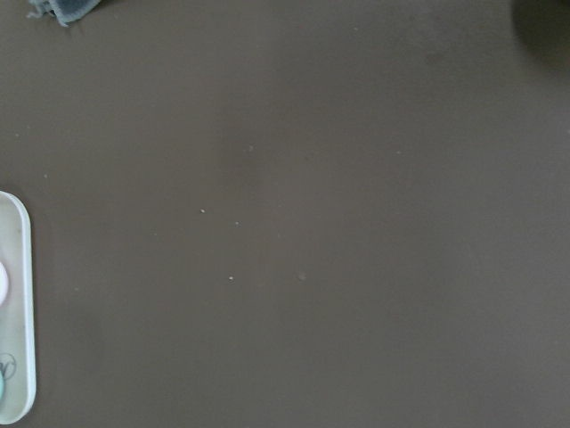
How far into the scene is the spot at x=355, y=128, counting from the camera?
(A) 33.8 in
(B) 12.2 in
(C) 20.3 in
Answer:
B
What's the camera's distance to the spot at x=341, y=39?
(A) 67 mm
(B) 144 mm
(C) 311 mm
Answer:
C
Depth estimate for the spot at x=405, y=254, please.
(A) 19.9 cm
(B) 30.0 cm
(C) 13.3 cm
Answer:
B
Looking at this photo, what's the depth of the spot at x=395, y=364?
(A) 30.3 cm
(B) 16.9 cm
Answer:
A
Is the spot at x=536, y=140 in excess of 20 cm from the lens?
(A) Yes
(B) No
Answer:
A
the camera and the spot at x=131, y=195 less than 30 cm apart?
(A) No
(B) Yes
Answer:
A
